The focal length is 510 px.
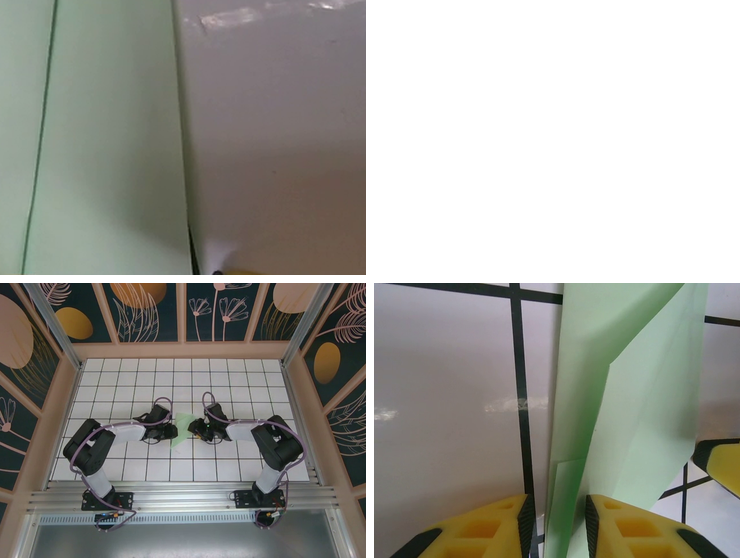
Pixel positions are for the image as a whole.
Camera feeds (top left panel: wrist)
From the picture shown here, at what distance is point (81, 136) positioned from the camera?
10.7cm

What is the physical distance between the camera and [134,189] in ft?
0.336

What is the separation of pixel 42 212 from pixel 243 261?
0.187 feet

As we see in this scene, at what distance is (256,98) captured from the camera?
0.259ft

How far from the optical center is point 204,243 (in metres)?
0.095

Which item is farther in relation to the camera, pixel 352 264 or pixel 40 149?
pixel 40 149

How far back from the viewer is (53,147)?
11.4 centimetres

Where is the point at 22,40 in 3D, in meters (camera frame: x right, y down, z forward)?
(-0.035, -0.021, 0.108)

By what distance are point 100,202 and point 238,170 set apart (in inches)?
1.47

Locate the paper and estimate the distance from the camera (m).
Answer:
[50, 55], 0.105 m

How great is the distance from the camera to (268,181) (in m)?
0.083

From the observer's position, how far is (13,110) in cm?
11.8

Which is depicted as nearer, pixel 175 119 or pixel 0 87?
pixel 175 119

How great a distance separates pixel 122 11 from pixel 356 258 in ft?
0.179

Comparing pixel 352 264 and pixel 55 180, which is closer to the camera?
pixel 352 264

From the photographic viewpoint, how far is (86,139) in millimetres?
106

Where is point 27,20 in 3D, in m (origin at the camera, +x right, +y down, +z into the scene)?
(-0.033, -0.025, 0.105)

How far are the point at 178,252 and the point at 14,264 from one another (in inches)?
2.50
